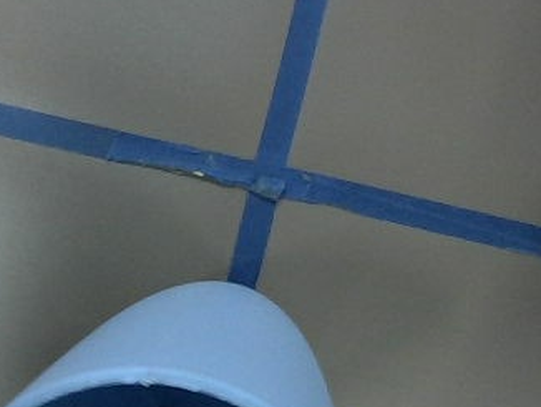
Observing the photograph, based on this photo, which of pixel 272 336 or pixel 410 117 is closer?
pixel 272 336

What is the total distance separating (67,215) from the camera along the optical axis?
0.790ft

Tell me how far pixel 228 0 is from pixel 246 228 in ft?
0.234

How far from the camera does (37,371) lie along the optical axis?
239 mm

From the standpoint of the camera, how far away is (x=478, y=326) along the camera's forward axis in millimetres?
248

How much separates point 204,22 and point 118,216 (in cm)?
6.6

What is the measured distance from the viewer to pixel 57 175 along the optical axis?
24.1cm

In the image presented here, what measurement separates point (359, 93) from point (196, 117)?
2.06 inches

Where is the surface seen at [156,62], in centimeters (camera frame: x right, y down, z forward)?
(-3.5, -4.4, 24.4)

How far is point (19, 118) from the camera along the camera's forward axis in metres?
0.240

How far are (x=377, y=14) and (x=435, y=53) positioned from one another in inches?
0.89

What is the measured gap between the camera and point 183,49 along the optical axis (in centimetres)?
24.4

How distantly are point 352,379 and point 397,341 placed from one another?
0.063 feet

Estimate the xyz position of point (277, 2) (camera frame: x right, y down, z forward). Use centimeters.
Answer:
(0.2, -6.3, 24.7)

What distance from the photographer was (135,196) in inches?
9.54

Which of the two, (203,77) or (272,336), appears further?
(203,77)

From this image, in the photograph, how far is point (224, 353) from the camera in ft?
0.505

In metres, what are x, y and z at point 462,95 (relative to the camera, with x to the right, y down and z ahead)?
(0.062, -0.035, 0.250)

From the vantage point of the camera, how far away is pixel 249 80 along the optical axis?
24.5cm

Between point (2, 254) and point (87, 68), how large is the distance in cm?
6.3
